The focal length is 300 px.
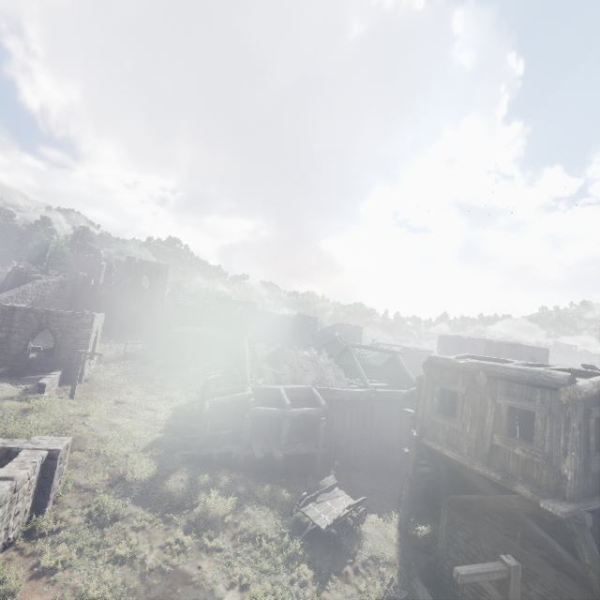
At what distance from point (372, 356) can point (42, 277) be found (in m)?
49.2

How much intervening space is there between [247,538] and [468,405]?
9883mm

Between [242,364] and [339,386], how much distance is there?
7.33 metres

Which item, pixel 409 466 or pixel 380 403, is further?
pixel 380 403

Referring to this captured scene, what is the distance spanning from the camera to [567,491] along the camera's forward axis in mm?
7215

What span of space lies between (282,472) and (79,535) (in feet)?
32.5

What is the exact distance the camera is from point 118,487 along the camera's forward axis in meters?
13.0

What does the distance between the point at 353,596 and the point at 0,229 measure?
106192 mm

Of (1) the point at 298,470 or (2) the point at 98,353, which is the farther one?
(2) the point at 98,353

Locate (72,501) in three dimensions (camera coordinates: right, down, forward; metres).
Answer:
(-8.95, 7.92, 11.81)

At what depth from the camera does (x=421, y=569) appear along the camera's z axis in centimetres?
1221

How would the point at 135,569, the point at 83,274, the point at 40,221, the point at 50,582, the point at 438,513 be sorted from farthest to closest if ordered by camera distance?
1. the point at 40,221
2. the point at 83,274
3. the point at 438,513
4. the point at 135,569
5. the point at 50,582

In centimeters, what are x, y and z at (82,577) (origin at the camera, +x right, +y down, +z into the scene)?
(-645, 826, 891)

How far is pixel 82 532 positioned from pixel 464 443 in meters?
13.3

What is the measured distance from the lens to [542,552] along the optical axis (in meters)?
9.15

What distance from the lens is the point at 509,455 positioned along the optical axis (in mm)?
8531

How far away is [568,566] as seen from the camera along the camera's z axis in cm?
822

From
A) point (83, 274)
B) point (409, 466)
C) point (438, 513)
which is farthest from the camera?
point (83, 274)

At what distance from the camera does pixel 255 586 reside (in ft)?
32.6

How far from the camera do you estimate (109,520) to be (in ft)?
36.8

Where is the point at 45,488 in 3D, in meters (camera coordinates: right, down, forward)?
(-9.20, 6.83, 10.84)

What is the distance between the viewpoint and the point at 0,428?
14.4 metres

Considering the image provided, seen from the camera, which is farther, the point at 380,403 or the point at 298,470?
the point at 380,403
